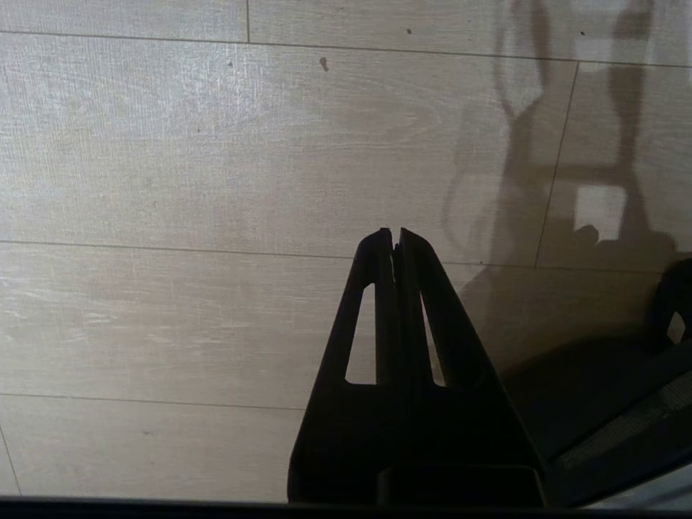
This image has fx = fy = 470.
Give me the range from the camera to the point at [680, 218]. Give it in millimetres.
452 millimetres.
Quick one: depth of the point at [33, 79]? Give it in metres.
0.421 metres.
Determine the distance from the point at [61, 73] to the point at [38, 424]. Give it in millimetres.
415 millimetres.
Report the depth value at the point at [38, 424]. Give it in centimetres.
57.2 centimetres.
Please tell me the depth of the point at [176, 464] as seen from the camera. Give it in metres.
0.592 metres.
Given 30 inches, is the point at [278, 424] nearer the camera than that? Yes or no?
Yes.
